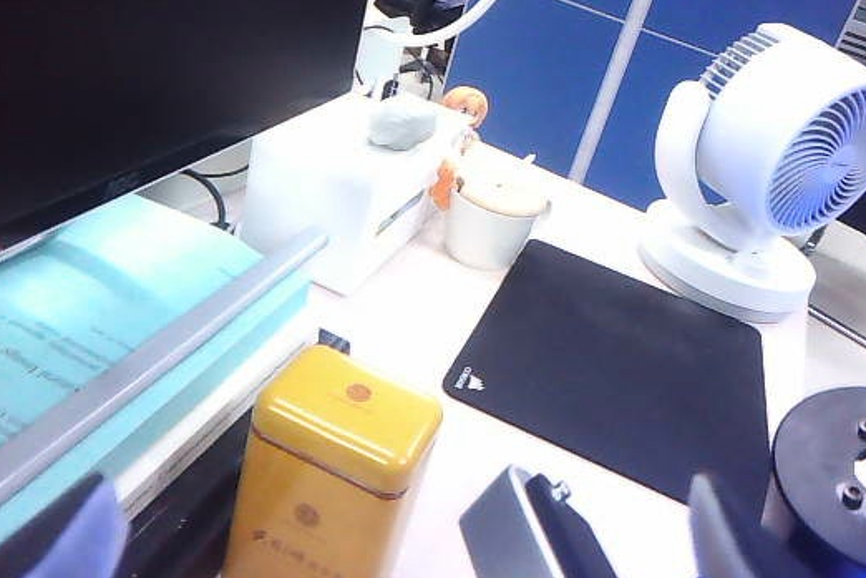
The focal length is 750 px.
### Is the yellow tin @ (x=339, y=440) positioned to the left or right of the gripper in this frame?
left

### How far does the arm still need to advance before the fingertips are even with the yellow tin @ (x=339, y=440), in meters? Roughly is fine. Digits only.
0.19

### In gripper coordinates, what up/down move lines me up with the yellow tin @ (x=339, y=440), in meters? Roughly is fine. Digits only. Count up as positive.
-0.20

